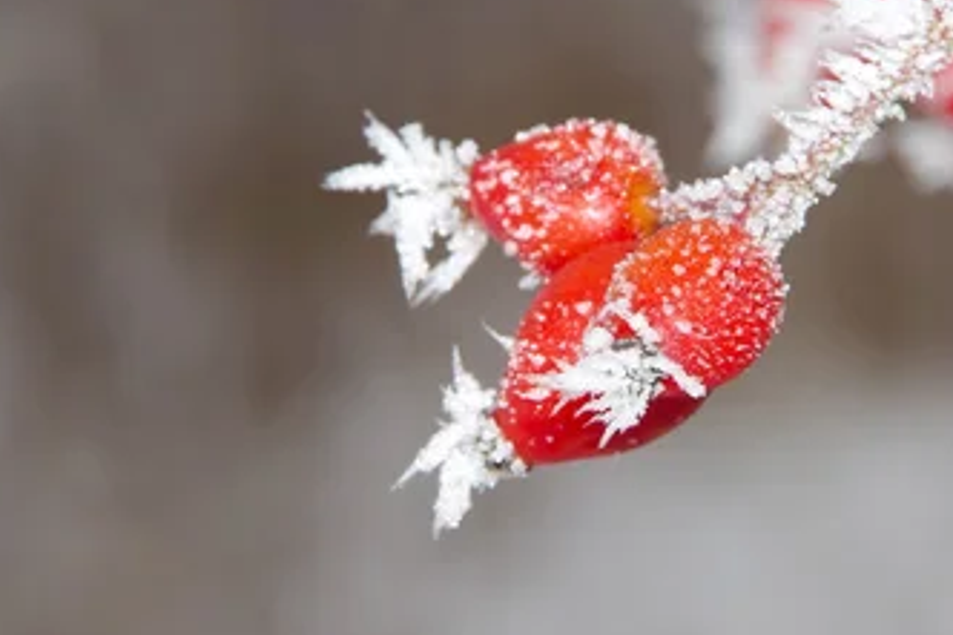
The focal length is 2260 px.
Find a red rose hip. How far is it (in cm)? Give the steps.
Pixel: (566, 191)
Edges: (472, 211), (661, 170)
Span in the image = √((661 − 472)² + (211 − 170)²) = 193 px
Real span ≈ 1.4 cm
Distance = focal length × real span / span in the image = 2260 × 1.4 / 193 = 16.4 cm
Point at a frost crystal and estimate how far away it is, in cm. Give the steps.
Pixel: (420, 205)
Edges: (371, 116), (452, 288)
Span in the image = √((452 − 371)² + (288 − 116)²) = 190 px
Real span ≈ 1.4 cm
Distance = focal length × real span / span in the image = 2260 × 1.4 / 190 = 16.7 cm
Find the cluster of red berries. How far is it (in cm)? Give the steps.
Pixel: (615, 294)
Edges: (569, 122), (655, 438)
Span in the image = √((655 − 569)² + (438 − 122)²) = 327 px
Real span ≈ 2.2 cm
Distance = focal length × real span / span in the image = 2260 × 2.2 / 327 = 15.2 cm
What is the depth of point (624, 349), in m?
0.151
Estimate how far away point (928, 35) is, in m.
0.141
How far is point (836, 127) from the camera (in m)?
0.143
